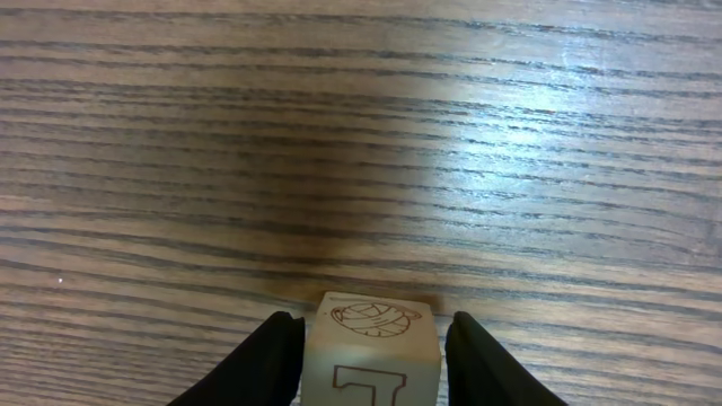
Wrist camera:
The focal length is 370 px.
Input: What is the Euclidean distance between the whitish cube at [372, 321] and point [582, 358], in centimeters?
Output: Roughly 6 centimeters.
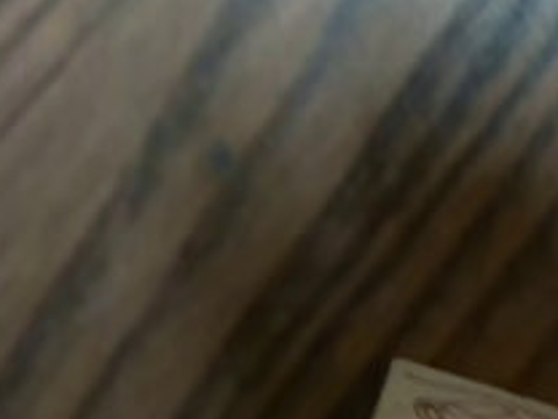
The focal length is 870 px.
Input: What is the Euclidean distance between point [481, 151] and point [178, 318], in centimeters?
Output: Roughly 4 centimeters.
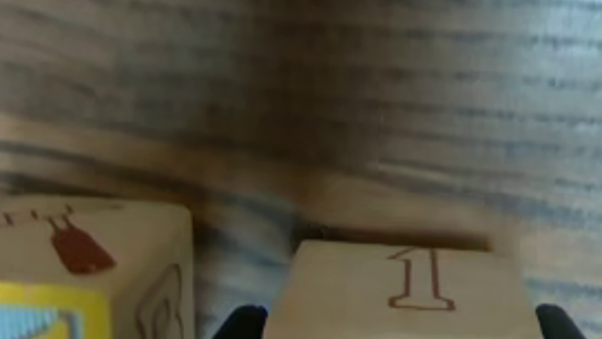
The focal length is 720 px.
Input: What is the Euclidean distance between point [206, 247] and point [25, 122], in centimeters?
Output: Roughly 3 centimeters.
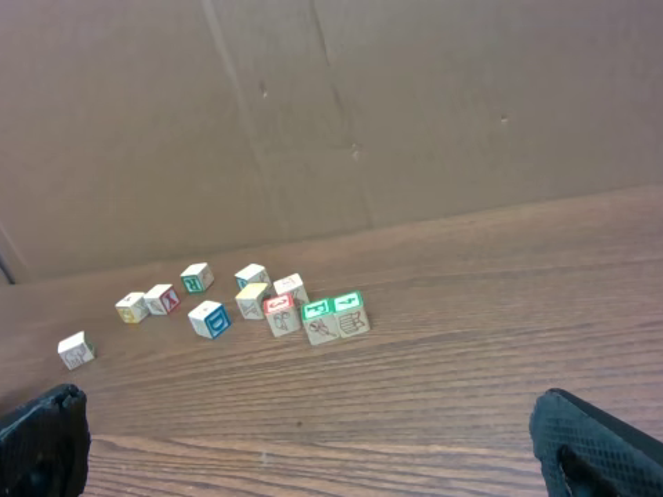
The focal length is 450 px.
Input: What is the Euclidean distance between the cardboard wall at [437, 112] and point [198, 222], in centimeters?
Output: Roughly 42 centimeters.
